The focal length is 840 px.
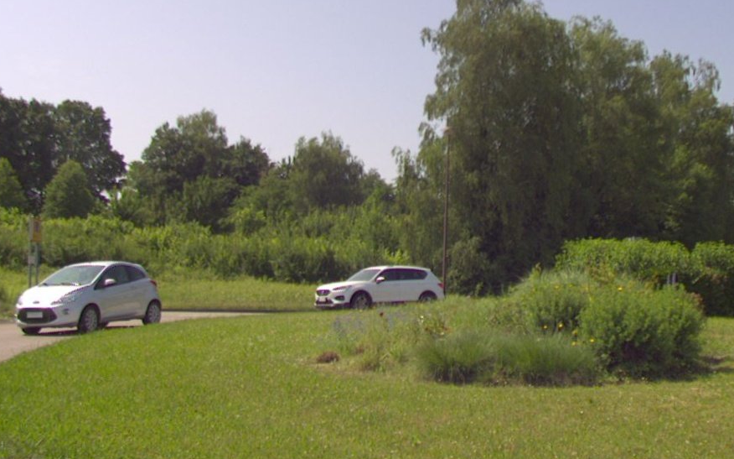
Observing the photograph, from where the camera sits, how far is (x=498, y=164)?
4505cm

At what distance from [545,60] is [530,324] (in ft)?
131

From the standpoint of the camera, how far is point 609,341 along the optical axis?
27.5 feet

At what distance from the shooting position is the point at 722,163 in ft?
229

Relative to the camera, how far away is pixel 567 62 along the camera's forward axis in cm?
4891

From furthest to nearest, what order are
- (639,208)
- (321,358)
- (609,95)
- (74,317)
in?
(639,208) > (609,95) > (74,317) > (321,358)

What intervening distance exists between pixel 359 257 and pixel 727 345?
3864cm

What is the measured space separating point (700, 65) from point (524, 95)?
3896cm

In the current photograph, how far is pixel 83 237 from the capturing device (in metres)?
52.5

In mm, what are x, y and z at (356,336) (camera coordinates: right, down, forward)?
(-126, 1337, 10766)

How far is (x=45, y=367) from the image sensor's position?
388 inches

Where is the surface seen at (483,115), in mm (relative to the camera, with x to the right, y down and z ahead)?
(6444, -6139, 46177)

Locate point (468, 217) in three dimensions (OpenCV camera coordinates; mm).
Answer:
(5936, -683, 48424)

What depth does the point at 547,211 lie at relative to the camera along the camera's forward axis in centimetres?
4781

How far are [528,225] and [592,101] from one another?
1027 centimetres

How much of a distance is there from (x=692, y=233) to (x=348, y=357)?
2387 inches

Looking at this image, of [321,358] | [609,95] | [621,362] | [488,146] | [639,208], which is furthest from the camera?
[639,208]

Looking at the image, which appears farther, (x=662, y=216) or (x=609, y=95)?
(x=662, y=216)

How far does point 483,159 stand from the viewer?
4691cm

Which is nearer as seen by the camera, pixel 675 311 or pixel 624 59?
pixel 675 311

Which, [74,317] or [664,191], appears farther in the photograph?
[664,191]

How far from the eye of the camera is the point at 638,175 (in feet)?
185

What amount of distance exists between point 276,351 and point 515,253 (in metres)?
37.1
